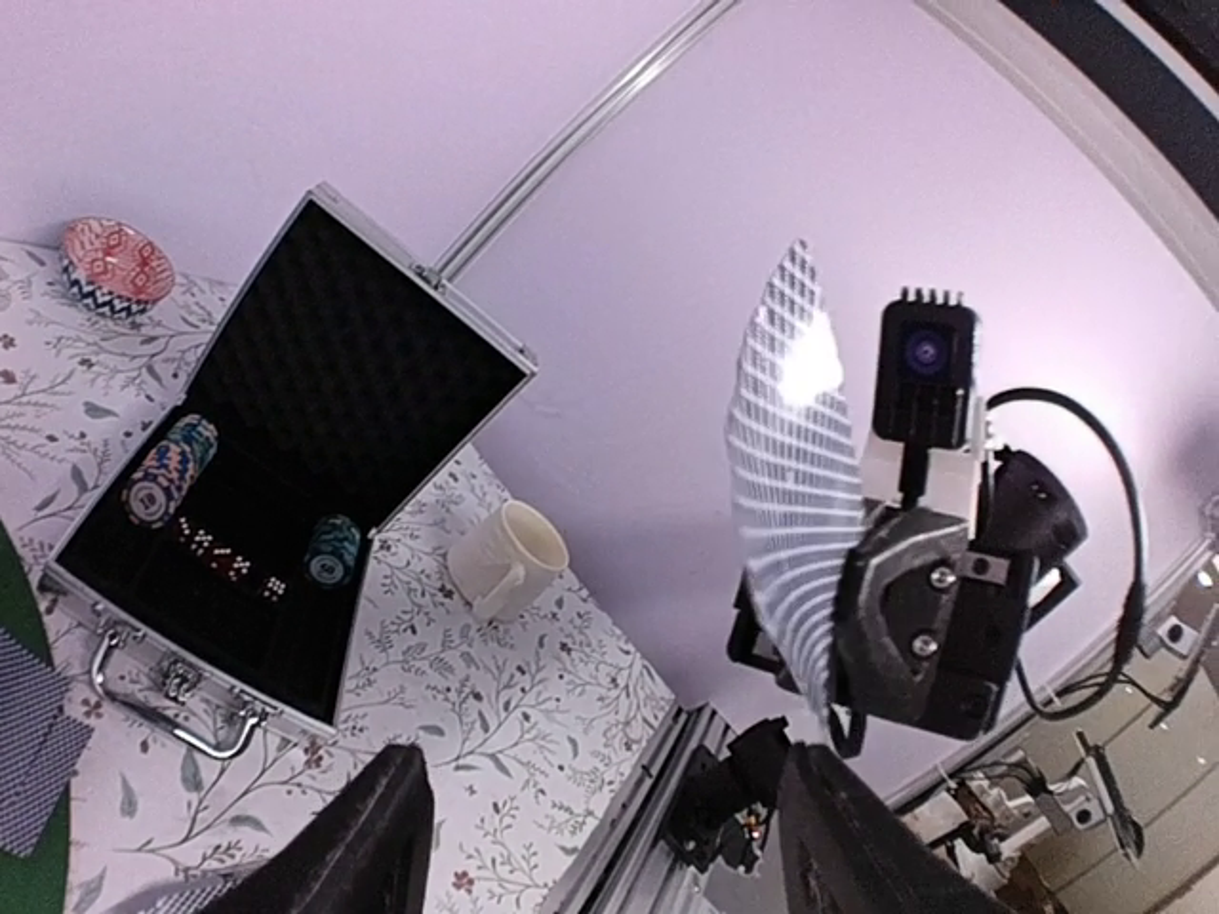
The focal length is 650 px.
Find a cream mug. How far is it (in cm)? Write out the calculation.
Location: (501, 566)
Edges: (478, 526), (537, 598)
Size in the image = √((537 − 478)² + (598 − 526)²) = 93 px
True size ≈ 9.1 cm
Distance = focal length × true size / size in the image = 650 × 9.1 / 93 = 63.6 cm
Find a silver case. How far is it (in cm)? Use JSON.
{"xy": [145, 648], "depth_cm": 29.5}
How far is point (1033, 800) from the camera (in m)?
0.690
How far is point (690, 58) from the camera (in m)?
0.839
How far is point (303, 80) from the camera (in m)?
0.521
